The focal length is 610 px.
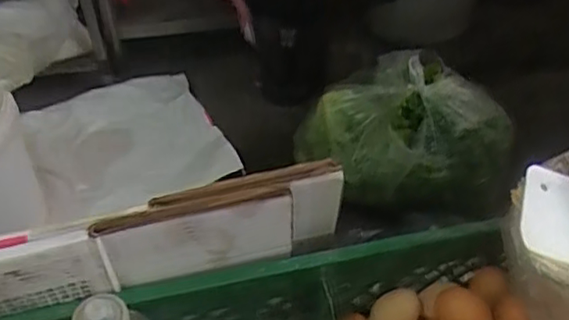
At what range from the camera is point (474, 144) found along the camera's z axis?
4.456ft

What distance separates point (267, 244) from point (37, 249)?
7.54 inches

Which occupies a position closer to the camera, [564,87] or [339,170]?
[339,170]

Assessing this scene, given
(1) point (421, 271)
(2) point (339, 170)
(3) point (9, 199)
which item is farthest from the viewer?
(3) point (9, 199)

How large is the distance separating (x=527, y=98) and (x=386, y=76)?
495 millimetres

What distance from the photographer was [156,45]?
1.711 m

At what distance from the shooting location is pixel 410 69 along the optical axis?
1390 millimetres

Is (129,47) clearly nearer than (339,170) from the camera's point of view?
No

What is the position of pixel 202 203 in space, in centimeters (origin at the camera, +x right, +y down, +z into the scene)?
(-6.7, 3.5, 49.3)

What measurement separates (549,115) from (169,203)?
1.440m

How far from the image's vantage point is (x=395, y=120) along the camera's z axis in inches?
53.56

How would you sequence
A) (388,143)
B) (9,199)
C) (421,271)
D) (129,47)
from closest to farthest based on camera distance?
1. (421,271)
2. (9,199)
3. (388,143)
4. (129,47)

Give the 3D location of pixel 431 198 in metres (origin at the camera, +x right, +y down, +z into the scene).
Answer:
(0.351, 0.093, 1.451)

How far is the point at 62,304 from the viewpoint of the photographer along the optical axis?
505 millimetres

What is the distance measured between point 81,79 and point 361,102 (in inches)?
33.67

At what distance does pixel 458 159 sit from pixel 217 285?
979mm

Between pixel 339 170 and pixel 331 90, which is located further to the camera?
pixel 331 90

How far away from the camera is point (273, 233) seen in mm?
533

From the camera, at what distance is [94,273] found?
0.495 meters

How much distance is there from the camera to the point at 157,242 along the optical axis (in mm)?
494

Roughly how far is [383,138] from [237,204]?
0.917 m

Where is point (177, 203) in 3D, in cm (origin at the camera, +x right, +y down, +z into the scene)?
(-8.6, 3.5, 48.9)

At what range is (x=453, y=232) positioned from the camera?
0.572 m
